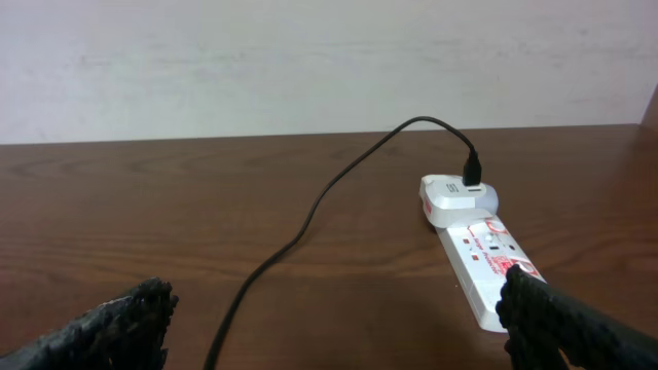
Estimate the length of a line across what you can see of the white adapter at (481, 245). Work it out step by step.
Physical span ≈ 6.6 cm
Edge pixels: (450, 261), (508, 233)
Span in pixels = √((508 − 450)² + (261 − 233)²) = 64 px
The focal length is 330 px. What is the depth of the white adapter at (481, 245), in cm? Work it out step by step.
Distance from the camera = focal length × physical span / span in pixels = 330 × 6.6 / 64 = 34.0 cm
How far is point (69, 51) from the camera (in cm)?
54.8
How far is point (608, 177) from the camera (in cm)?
45.7
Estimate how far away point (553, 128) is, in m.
0.607
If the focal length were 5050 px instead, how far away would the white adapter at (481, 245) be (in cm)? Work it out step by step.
Distance from the camera = focal length × physical span / span in pixels = 5050 × 6.6 / 64 = 520.8 cm
